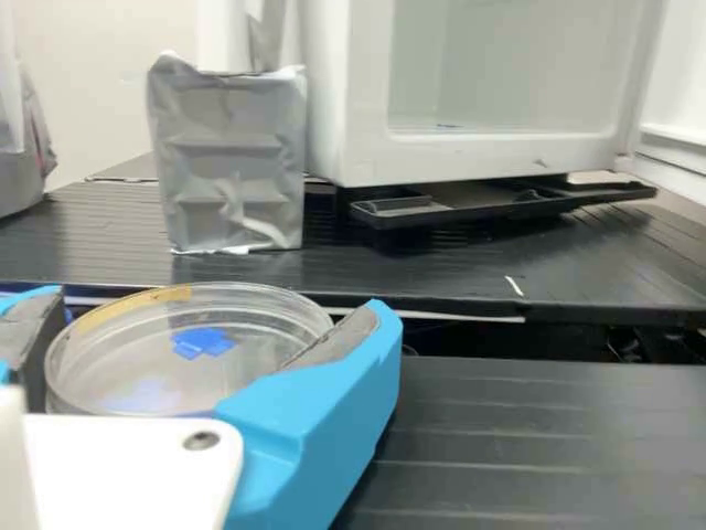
Along the viewing direction, how far away is the spot at pixel (551, 293)?
A. 13.4 cm
B. 27.5 cm
C. 6.5 cm
D. 56.4 cm
Answer:
B
Please report the distance between the lens and the spot at pixel (431, 112).
A. 134.7 cm
B. 68.3 cm
Answer:
B
Find the real distance, not the image one, between the spot at pixel (172, 177) and the spot at pixel (431, 112).
A. 9.3 cm
B. 27.4 cm
C. 16.0 cm
D. 47.0 cm
Answer:
D
Compute the depth of the spot at pixel (105, 287) in camera coordinates.
A. 27.0 cm
B. 17.4 cm
Answer:
A
Let me know the depth of the spot at pixel (94, 230).
A. 110.6 cm
B. 35.8 cm
C. 62.9 cm
D. 20.3 cm
Answer:
B
